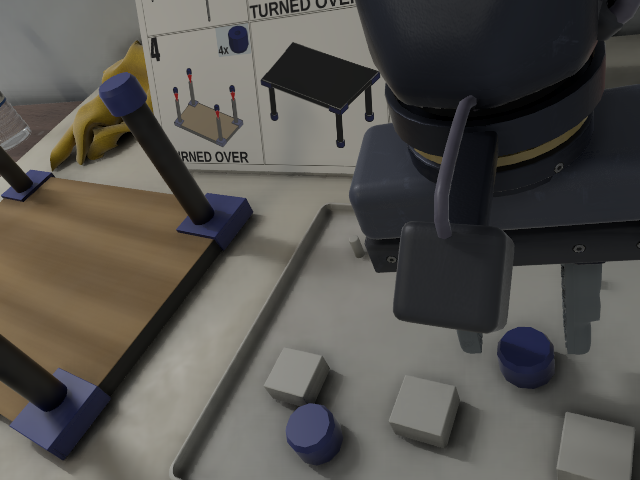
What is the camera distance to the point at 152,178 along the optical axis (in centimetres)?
60.6

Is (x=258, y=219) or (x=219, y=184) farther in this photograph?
(x=219, y=184)

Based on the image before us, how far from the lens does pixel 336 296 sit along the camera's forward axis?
0.39 metres

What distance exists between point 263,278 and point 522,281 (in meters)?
0.20

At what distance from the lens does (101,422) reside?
1.261 feet

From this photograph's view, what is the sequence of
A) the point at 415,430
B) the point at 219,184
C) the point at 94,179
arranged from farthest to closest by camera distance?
the point at 94,179, the point at 219,184, the point at 415,430

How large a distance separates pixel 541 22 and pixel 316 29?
1.154 ft

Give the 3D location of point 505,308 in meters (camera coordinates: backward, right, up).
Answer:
(-0.126, 0.044, -0.016)

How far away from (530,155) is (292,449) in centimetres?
22.8

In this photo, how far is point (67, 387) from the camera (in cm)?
39.1

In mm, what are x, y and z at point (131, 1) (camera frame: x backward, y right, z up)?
(-724, -254, 322)

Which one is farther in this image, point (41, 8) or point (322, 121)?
point (41, 8)

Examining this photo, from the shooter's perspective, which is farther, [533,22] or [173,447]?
[173,447]

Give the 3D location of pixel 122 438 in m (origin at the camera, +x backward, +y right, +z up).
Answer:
(-0.368, -0.136, -0.136)

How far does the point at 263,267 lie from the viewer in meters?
0.44

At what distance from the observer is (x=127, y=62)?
2.498 ft

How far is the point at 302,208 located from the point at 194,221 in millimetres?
97

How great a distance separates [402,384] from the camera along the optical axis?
305 mm

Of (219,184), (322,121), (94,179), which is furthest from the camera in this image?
(94,179)

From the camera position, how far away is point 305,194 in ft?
1.62

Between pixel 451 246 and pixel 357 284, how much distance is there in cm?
27.2

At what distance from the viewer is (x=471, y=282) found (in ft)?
0.39

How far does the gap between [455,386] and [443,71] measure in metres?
0.20
